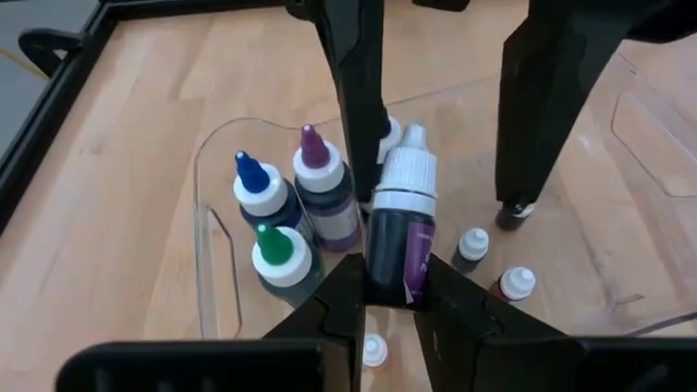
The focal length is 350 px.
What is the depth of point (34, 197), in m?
0.328
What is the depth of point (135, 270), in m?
0.281
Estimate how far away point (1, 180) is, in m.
0.327
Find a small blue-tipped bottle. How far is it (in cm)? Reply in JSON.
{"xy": [265, 192], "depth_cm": 18.5}
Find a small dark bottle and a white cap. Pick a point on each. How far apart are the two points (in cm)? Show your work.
Small dark bottle: at (400, 222), depth: about 9.1 cm
White cap: at (518, 282), depth: about 20.5 cm
Difference across the image: about 9.5 cm
Depth difference = 20.5 - 9.1 = 11.4 cm
Distance = sqrt(difference across the image^2 + depth difference^2) = sqrt(9.5^2 + 11.4^2) = 14.8 cm
